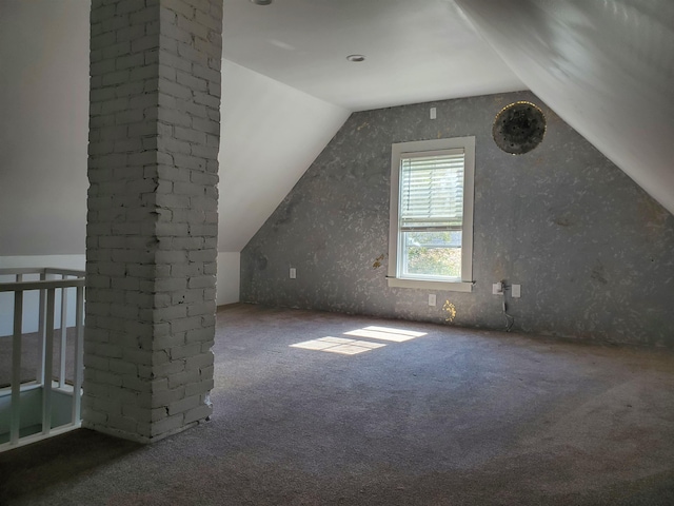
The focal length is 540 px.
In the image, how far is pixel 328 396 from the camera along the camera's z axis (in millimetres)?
3035

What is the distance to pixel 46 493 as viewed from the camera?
1.88m

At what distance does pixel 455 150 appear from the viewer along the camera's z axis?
530 centimetres

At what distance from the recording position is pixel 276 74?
4539 millimetres

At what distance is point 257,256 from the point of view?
21.7 ft

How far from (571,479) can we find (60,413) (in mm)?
2879

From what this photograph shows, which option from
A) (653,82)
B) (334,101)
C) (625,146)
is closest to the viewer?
(653,82)

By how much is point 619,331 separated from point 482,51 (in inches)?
103

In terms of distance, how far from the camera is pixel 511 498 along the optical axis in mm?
1889

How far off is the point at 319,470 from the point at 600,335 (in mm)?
3511

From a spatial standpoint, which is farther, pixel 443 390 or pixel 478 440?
pixel 443 390

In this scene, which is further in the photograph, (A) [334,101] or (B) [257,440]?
(A) [334,101]

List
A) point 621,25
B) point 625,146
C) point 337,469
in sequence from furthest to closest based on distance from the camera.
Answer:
point 625,146 > point 337,469 > point 621,25

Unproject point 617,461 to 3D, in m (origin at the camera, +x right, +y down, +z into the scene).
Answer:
(1.14, 0.84, 2.21)

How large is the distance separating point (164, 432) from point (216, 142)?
1337mm

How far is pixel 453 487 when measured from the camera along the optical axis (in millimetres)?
1972

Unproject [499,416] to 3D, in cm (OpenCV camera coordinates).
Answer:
(82, 82, 274)

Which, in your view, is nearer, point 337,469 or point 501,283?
point 337,469

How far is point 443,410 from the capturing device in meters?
2.84

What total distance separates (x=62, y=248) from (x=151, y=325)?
9.97 feet

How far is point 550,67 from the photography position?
260 cm

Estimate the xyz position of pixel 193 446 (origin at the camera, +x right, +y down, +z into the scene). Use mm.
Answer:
(-608, 817, 2305)

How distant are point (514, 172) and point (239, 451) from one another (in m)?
3.78
